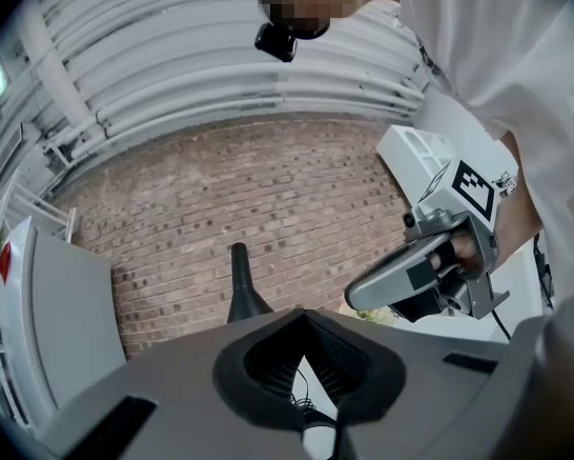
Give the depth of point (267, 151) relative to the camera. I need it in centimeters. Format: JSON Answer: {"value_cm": 112.9}
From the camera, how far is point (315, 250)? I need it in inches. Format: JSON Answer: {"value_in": 35.3}
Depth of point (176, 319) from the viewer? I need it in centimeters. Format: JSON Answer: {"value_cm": 69.4}
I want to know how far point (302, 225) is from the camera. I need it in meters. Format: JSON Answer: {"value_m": 0.940}
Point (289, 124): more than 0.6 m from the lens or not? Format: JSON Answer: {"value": true}
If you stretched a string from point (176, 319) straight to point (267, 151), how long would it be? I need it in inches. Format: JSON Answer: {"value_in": 48.3}
